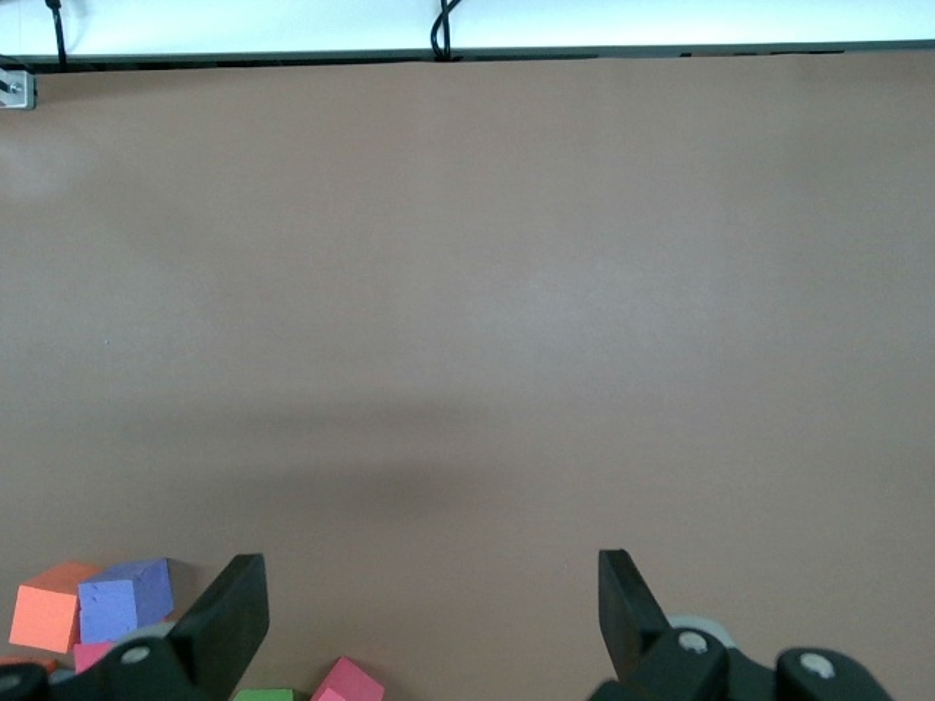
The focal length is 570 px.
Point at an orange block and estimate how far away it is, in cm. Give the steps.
Position in the image: (47, 599)
Endpoints: (46, 648), (63, 564)
Apparent size = √((63 − 46)² + (648 − 564)²) = 86 px
Real size ≈ 8.3 cm
Depth = focal length × real size ÷ apparent size = 570 × 8.3 ÷ 86 = 55.0 cm
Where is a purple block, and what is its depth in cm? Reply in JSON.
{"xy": [127, 598], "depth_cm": 55.5}
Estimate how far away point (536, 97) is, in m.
0.609
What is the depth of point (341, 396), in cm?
61.8
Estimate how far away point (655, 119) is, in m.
0.604
